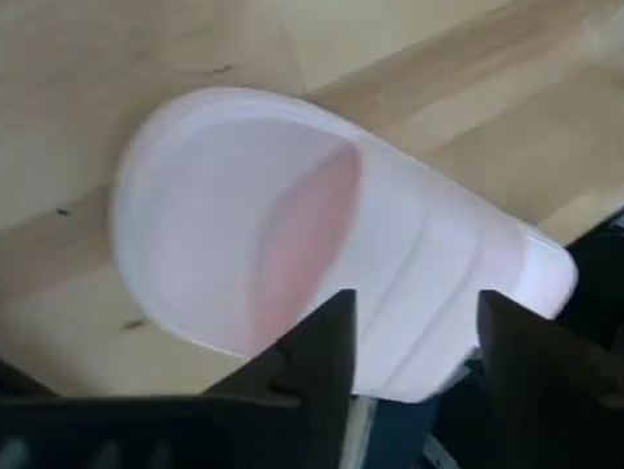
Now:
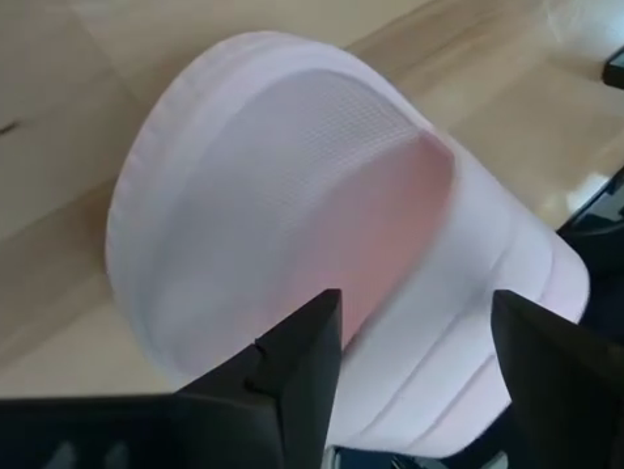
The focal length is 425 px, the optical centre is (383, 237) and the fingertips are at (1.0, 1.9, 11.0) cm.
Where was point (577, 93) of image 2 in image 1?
[615, 102]
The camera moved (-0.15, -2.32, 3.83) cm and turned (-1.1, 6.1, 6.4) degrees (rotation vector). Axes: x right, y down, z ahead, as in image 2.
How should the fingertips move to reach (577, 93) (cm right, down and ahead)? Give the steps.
Match in image 1: (615, 102)
Lens distortion: small
Corrected for the turn = (615, 102) rotated by (1.1, -6.1, -6.4) degrees = (545, 78)
Disparity in x = 545 - 577 = -32 px
Pixels from centre = 545 - 383 = 162 px
Depth = (focal length * move right - pixels from centre * move ahead) / disparity = (425 * (-0.15) - 162 * 3.83) / (-32) = (-63.75 - 620.46) / (-32) = -684.21 / (-32) = 21.4 cm
Right of the camera = (x - centre x) * depth / focal length = (577 - 383) * 21.4 / 425 = 9.8 cm
Down from the camera = (y - centre y) * depth / focal length = (93 - 237) * 21.4 / 425 = -7.3 cm
Offset = (right, down, depth) - fingertips = (9.8, -7.3, 21.4) - (1.0, 1.9, 11.0) = (8.8, -9.2, 10.4) cm
Between the fingers? no
